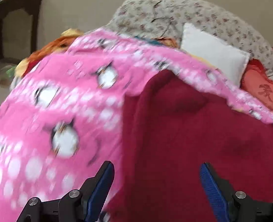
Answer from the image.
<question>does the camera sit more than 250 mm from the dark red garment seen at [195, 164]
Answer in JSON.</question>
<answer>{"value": false}</answer>
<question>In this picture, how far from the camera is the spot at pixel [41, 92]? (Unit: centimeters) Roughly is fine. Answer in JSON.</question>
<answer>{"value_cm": 23}</answer>
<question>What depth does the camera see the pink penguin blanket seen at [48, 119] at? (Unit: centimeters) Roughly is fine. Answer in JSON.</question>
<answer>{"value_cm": 17}</answer>
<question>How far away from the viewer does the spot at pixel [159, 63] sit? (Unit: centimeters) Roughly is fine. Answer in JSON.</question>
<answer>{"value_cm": 29}</answer>
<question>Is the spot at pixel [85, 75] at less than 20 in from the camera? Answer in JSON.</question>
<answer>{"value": true}</answer>
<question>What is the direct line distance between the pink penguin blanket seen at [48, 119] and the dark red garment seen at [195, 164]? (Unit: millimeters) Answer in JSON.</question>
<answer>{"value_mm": 186}</answer>
